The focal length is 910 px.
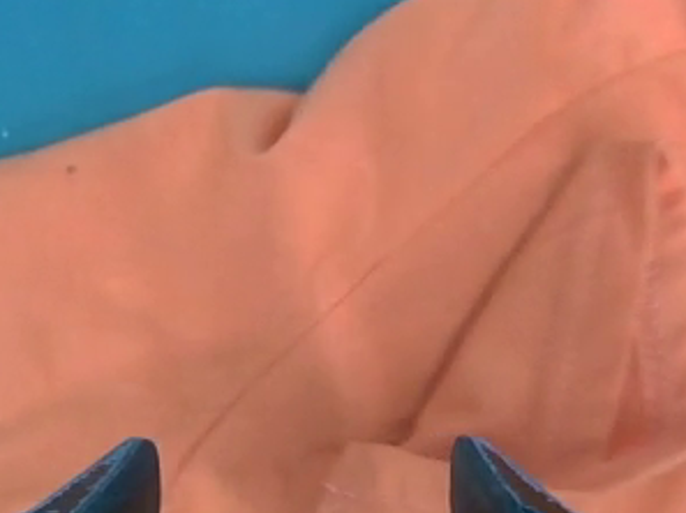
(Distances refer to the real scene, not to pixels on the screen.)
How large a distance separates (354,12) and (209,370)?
0.10m

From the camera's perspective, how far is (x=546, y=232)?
0.22 meters

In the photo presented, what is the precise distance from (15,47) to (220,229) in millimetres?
73

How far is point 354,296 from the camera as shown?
0.22 m

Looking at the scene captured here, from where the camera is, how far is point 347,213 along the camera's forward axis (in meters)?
0.22

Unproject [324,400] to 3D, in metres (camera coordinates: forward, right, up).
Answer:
(0.227, -0.005, -0.037)

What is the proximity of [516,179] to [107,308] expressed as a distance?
4.17 inches

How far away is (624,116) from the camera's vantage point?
229 mm

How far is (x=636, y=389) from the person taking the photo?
21.3 centimetres

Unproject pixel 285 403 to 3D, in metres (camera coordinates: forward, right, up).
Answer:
(0.226, -0.015, -0.037)

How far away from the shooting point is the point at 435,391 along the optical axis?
224mm

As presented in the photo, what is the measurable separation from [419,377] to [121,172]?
3.56 inches

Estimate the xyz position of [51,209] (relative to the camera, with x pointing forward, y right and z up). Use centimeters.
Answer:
(22.8, -7.3, 1.2)

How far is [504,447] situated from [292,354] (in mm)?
58

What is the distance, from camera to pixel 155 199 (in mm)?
227

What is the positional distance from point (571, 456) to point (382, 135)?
91 millimetres

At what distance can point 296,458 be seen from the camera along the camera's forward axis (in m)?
0.23

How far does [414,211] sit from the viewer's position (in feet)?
0.72
